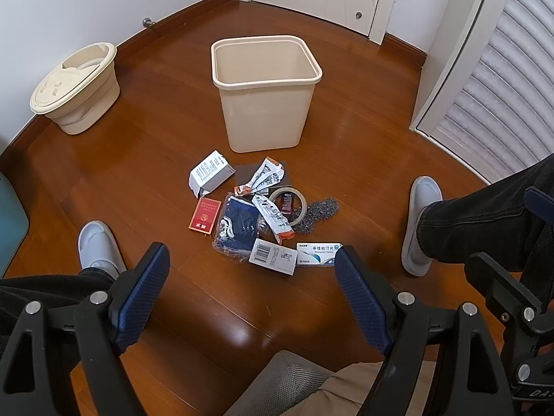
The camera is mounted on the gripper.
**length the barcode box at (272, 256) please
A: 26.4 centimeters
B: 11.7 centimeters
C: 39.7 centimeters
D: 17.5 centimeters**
B

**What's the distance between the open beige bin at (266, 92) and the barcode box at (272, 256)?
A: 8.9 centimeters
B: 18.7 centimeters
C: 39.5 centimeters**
C

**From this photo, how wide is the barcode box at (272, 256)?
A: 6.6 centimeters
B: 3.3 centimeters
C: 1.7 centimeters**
A

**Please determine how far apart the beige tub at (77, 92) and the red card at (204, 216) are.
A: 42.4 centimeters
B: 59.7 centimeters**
B

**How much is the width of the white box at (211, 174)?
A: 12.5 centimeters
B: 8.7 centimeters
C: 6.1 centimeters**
B

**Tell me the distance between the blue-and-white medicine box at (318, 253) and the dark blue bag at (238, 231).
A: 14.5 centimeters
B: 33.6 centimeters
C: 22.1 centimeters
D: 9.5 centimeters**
C

